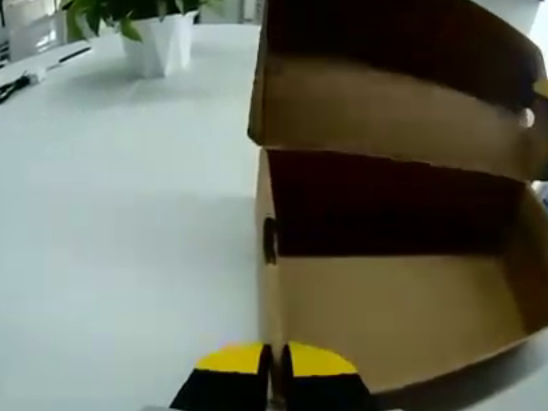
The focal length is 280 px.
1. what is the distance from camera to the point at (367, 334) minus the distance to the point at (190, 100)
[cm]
-24.3 cm.
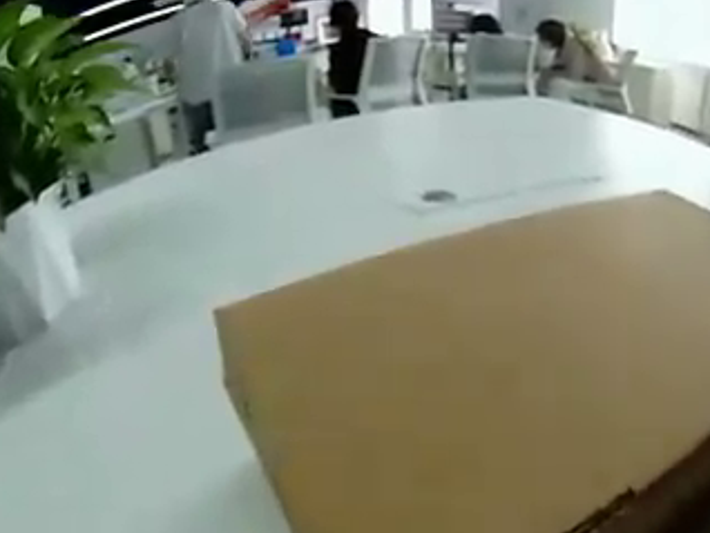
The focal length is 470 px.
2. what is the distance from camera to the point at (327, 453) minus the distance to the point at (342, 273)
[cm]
-8.2 cm.
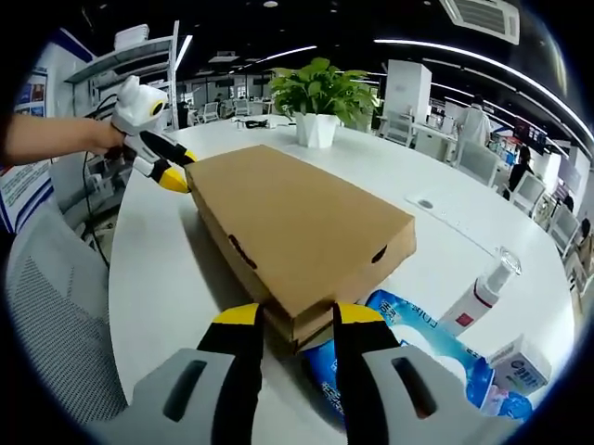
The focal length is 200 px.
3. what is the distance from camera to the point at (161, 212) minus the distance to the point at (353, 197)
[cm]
13.4 cm.
